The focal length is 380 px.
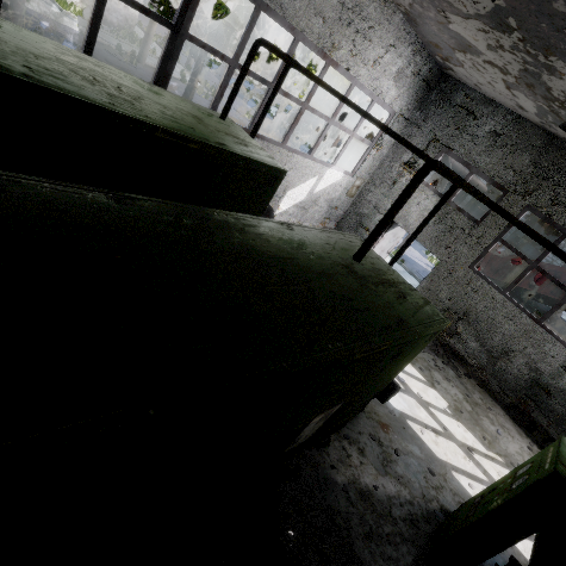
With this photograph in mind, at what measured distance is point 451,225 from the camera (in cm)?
1288

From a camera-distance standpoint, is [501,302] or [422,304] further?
[501,302]

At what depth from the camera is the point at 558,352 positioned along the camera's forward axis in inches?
431

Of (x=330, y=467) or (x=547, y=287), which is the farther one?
(x=547, y=287)

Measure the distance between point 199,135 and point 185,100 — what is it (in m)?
1.76

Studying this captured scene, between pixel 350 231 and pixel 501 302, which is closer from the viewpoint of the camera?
pixel 501 302

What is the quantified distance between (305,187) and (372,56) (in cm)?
407

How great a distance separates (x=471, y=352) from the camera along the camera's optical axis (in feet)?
40.9

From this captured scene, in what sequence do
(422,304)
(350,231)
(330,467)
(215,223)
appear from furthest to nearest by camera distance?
(350,231)
(330,467)
(422,304)
(215,223)

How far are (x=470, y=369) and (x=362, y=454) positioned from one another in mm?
7470

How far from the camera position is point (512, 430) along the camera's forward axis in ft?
35.7

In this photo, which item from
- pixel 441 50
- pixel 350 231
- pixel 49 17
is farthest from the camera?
pixel 49 17

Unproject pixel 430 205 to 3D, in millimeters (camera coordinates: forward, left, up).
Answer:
(13317, -5146, 2647)

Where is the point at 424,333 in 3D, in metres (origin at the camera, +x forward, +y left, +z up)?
(4.68, -1.76, -0.64)

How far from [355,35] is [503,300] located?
8730 millimetres

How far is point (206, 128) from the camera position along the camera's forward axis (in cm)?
644

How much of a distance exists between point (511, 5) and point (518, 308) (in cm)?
842

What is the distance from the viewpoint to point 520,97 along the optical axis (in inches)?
395

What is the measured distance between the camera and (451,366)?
12.2 meters

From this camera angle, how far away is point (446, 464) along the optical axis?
7.86 meters

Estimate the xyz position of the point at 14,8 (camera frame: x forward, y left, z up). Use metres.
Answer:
(10.39, 6.93, 7.04)

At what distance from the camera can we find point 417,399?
368 inches

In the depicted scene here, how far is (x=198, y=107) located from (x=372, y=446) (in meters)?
7.14
